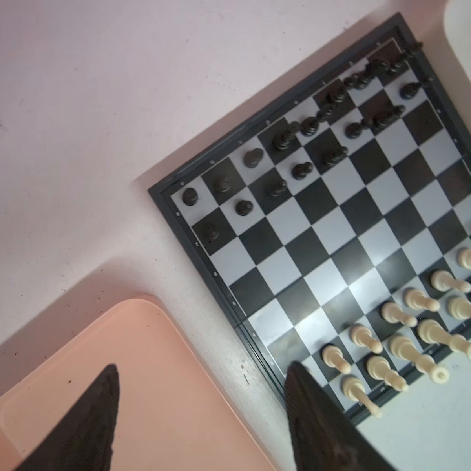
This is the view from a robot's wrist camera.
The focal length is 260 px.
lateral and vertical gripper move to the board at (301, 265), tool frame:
right: 8.6 centimetres, down: 3.1 centimetres
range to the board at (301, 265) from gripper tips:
15.0 centimetres
